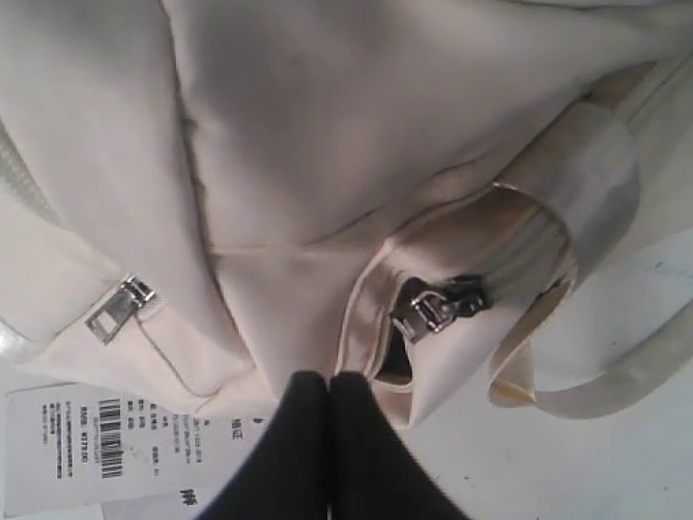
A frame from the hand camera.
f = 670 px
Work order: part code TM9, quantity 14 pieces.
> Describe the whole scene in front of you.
A pale beige or pinkish fabric bag with metal zipper pulls lies on a white surface. A strap loops out on the right side, and a white printed tag with a barcode sits at the lower left. The dark tips of my gripper reach in from the bottom of the view.
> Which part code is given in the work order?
The part code is TM9.
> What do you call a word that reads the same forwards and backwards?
It is called a palindrome.
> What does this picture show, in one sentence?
It shows a close view of a light-coloured bag with zippers and straps on a white surface, next to a printed tag, with a dark gripper at the bottom.
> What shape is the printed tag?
The tag looks rectangular.
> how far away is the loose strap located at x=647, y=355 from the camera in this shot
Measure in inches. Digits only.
12.4
